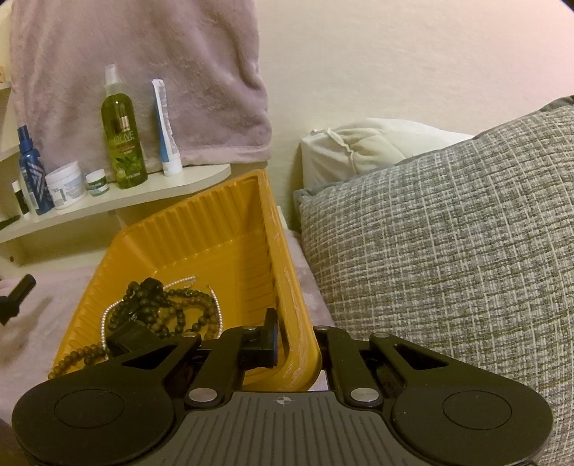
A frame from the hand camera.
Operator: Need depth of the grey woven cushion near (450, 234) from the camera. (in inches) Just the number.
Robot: 7.4
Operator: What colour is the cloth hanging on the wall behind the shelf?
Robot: The cloth is a dusty mauve, a greyish pink.
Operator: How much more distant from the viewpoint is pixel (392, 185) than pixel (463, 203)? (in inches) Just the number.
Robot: 2.4
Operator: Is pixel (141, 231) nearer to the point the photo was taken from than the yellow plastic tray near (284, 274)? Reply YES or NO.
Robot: NO
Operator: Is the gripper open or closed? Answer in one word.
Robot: Open
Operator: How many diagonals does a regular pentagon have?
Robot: Five diagonals
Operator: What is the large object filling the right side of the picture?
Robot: It is a grey woven cushion or padded backrest.
